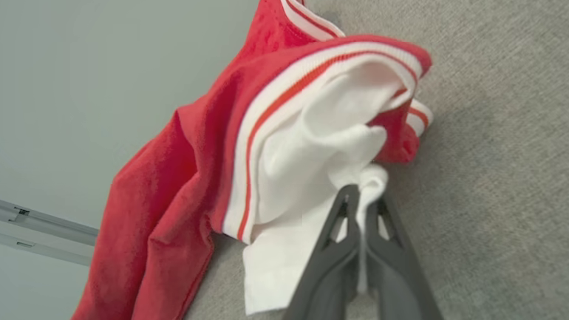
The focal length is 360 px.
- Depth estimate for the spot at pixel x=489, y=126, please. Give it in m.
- 0.117 m
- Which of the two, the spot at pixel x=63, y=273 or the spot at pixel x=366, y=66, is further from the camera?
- the spot at pixel x=63, y=273
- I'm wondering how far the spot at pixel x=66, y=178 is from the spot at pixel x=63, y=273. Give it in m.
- 0.238 m
